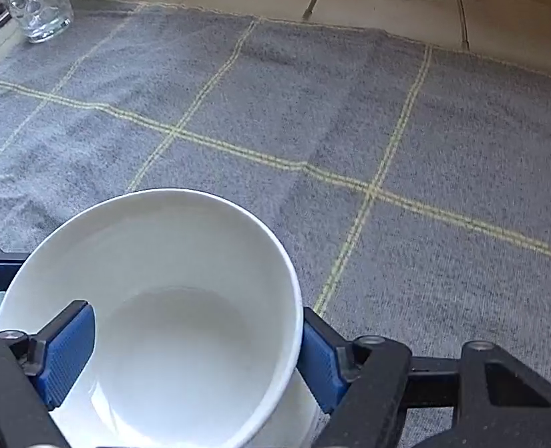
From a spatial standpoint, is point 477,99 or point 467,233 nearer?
point 467,233

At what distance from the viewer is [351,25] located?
407mm

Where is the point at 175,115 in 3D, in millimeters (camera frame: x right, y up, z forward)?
(-76, 84, 373)

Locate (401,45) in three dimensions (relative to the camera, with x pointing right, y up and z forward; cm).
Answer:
(10.7, 14.3, 38.3)

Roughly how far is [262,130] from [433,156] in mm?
122

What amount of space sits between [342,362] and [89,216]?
0.100 meters

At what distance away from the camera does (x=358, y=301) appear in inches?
10.66

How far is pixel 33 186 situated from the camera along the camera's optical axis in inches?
13.69

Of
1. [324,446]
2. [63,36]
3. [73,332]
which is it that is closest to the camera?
[324,446]

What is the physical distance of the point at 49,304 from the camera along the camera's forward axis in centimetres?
15.5

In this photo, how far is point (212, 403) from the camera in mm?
151

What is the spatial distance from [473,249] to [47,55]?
0.437 m

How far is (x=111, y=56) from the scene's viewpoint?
43.2 cm

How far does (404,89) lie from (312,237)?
140 mm

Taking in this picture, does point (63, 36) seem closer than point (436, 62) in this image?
No

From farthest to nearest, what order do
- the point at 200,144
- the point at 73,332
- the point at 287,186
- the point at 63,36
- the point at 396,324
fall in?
the point at 63,36, the point at 200,144, the point at 287,186, the point at 396,324, the point at 73,332

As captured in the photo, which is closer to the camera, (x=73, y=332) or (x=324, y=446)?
(x=324, y=446)

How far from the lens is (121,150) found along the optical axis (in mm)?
360

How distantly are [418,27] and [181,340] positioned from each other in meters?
0.348

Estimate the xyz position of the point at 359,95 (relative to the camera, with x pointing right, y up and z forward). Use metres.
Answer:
(0.064, 0.092, 0.355)

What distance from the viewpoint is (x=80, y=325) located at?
117 mm

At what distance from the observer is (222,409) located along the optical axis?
14.9 centimetres

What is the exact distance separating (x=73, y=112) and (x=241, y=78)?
0.487ft
